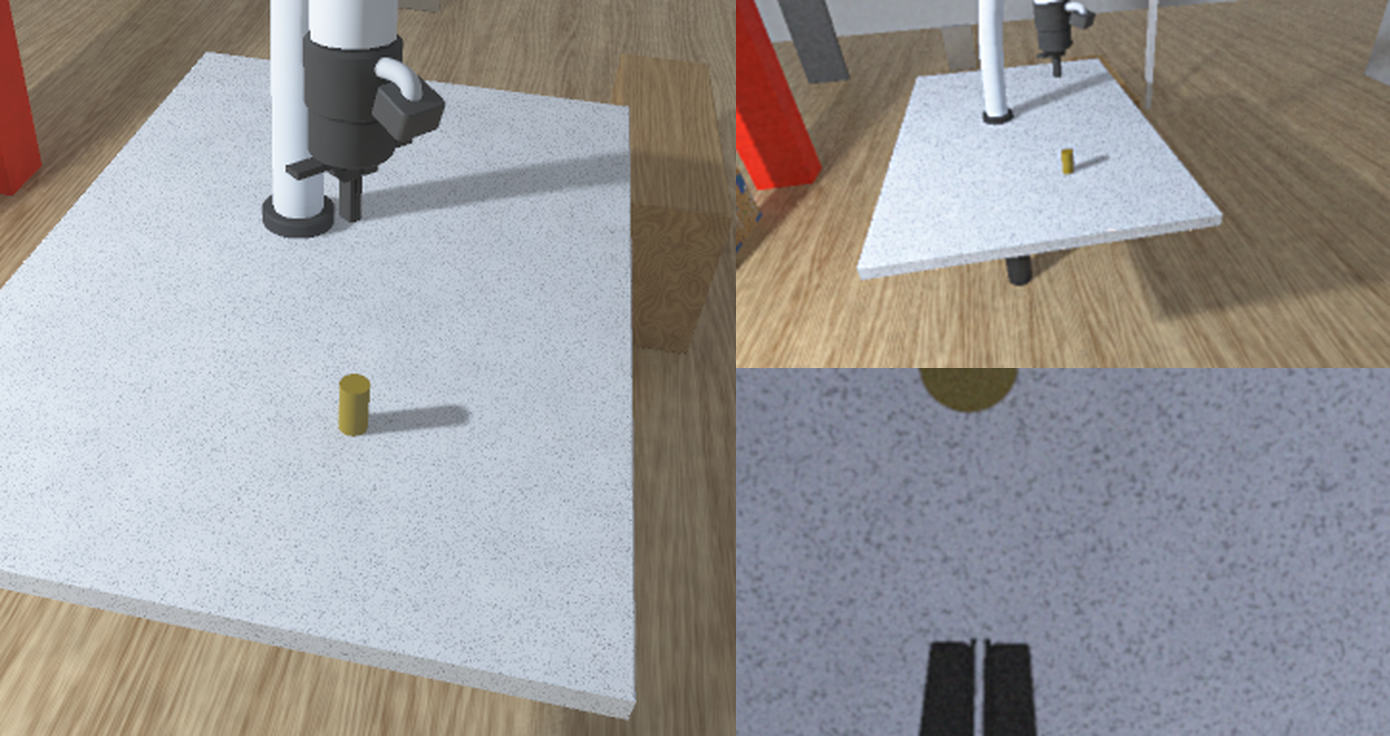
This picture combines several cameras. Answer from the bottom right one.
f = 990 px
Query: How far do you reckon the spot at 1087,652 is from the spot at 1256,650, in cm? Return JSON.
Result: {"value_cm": 6.2}
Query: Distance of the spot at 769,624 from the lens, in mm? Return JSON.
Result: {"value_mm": 356}
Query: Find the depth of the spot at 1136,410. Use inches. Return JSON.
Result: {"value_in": 13.3}
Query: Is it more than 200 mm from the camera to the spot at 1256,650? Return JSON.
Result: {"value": true}
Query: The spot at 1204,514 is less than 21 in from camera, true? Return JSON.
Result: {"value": true}
